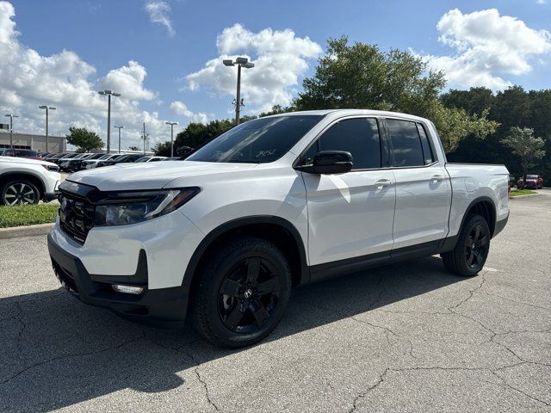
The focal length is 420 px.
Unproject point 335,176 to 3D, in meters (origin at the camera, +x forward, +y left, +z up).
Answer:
(3.51, -0.50, 0.25)

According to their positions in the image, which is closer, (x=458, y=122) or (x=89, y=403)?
(x=89, y=403)

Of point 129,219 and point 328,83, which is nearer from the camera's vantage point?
point 129,219

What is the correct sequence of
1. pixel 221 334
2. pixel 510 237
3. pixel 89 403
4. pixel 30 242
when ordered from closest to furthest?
pixel 89 403 → pixel 221 334 → pixel 30 242 → pixel 510 237

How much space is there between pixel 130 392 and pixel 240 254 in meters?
1.09

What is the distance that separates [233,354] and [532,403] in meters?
1.93

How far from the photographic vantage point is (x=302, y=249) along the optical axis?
3.31 m

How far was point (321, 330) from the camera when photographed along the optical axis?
3.50 m

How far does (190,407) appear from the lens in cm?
240

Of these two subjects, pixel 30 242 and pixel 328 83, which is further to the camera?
pixel 328 83

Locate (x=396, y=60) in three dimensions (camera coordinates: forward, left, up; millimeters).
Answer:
(26375, -7606, 9176)

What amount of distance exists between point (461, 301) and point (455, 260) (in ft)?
2.75

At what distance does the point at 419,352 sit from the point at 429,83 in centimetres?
2646

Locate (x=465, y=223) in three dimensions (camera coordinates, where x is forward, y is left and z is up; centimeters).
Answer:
(499, -226, -20)

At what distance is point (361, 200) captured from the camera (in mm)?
3656

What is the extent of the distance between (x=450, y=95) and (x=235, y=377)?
71.8 metres

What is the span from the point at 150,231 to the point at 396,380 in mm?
1863

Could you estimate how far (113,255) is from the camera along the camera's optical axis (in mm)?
2682

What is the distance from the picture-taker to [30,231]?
666cm

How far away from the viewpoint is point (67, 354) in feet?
9.74

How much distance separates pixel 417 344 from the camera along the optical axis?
3275 millimetres

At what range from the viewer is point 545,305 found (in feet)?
14.2

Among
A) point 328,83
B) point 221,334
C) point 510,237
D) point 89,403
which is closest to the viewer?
point 89,403
